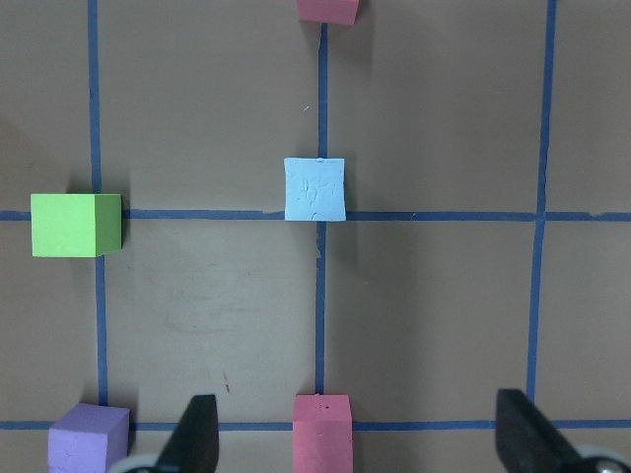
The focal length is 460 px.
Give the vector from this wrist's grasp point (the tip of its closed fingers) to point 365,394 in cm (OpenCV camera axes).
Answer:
(4.1, 11.9, 35.5)

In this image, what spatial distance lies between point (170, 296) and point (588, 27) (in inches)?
21.05

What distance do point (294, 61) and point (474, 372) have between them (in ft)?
1.298

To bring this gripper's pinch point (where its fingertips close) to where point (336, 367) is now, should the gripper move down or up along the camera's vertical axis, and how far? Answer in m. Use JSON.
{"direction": "down", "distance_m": 0.087}

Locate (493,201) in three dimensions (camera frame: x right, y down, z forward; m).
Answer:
(0.191, -0.040, 0.499)

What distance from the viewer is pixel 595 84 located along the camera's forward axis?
49.0 cm

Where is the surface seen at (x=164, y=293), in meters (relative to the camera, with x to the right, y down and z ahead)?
(-0.168, 0.060, 0.500)

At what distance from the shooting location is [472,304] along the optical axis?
1.669 feet

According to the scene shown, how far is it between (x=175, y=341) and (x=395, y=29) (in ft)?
1.351

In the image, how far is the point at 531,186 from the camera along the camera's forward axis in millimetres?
499

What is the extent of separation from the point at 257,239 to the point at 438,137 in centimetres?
22.4

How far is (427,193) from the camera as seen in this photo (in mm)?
497

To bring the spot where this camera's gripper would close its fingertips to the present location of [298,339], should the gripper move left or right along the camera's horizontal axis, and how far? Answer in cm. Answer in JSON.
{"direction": "left", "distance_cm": 3.4}

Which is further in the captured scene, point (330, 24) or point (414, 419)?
point (414, 419)

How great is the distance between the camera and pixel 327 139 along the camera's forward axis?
0.490m

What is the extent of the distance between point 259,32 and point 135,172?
19.9cm

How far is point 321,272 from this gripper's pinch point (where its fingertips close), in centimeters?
34.3

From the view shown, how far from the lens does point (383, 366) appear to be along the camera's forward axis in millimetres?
513

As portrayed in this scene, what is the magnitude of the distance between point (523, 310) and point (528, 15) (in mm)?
319

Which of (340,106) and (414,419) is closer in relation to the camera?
(340,106)

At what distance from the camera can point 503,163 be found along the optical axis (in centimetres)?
49.6

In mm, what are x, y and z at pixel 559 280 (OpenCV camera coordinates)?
(268, 47, 508)

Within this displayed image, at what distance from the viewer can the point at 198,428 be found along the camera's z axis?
126 millimetres

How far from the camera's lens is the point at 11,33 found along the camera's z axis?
18.57 inches
